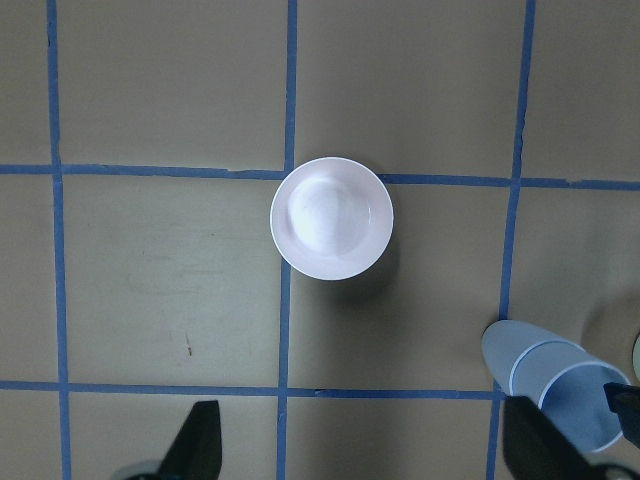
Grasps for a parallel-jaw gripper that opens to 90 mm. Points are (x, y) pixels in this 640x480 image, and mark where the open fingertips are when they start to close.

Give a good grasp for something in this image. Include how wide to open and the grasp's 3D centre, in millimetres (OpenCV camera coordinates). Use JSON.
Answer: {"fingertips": [[322, 286], [328, 245]], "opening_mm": 44, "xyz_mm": [-3, 28, 488]}

